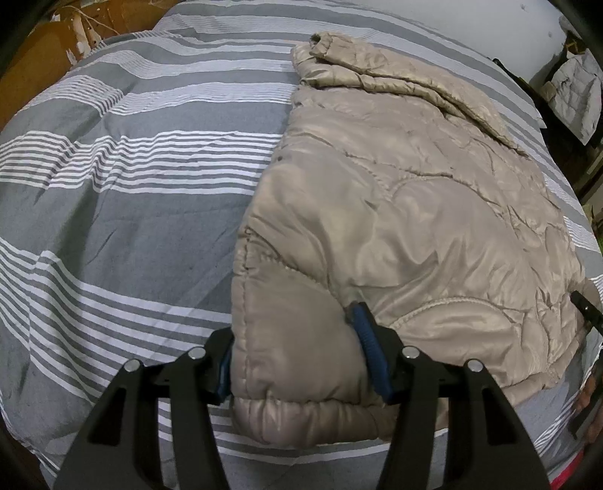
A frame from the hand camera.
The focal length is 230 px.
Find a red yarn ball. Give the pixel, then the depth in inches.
red yarn ball not found
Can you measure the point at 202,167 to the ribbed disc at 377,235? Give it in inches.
not found
